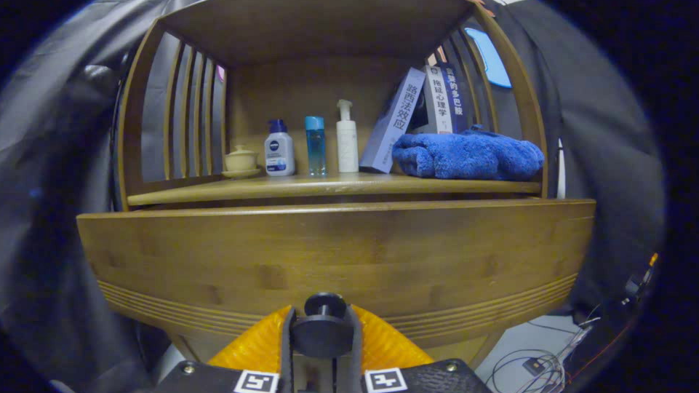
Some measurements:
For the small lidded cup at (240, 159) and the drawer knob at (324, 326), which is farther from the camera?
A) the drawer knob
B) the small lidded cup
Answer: B) the small lidded cup
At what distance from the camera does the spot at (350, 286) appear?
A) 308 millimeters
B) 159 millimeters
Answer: B) 159 millimeters
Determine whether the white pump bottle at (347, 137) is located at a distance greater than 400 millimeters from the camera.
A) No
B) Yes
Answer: B) Yes
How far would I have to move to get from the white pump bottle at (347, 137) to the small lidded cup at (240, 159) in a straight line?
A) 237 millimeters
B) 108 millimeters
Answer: A) 237 millimeters
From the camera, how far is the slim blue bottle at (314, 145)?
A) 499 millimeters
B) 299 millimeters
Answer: A) 499 millimeters
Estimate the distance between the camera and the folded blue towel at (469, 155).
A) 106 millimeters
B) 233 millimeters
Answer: B) 233 millimeters
